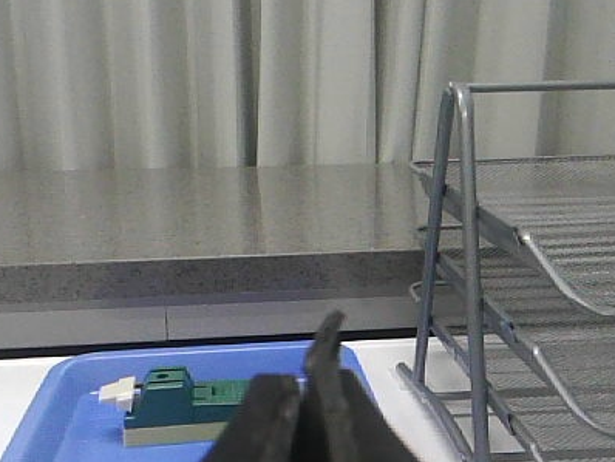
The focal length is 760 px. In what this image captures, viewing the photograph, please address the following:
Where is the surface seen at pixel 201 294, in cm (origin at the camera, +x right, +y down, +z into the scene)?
(-10.1, 6.0, 72.0)

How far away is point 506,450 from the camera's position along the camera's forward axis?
1.734 ft

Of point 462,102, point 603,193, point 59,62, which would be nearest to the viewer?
point 462,102

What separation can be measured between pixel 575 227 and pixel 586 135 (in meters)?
0.82

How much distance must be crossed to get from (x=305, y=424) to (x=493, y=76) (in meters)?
1.25

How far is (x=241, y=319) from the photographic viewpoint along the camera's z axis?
733mm

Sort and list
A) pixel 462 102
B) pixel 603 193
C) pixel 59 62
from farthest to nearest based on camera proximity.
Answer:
pixel 59 62 > pixel 603 193 > pixel 462 102

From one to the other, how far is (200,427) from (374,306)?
25.1 centimetres

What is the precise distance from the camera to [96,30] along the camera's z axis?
3.860 feet

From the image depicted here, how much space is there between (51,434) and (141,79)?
0.74 m

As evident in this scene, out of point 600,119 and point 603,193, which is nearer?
point 603,193

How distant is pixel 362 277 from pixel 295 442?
63.1cm

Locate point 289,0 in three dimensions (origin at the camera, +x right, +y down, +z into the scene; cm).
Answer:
(-2.8, -35.8, 119.7)

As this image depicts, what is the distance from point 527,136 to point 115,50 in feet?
2.22

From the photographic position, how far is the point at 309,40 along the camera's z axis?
3.995 ft

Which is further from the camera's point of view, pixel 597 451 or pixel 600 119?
pixel 600 119

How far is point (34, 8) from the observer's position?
1146mm

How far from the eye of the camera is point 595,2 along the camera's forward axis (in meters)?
1.29

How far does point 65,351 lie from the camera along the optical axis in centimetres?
72.1

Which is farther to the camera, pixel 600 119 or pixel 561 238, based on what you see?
pixel 600 119

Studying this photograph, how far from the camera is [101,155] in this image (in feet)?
3.98

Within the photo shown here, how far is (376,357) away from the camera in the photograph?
27.53 inches

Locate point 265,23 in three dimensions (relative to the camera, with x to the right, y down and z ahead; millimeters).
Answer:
(-66, -319, 1182)
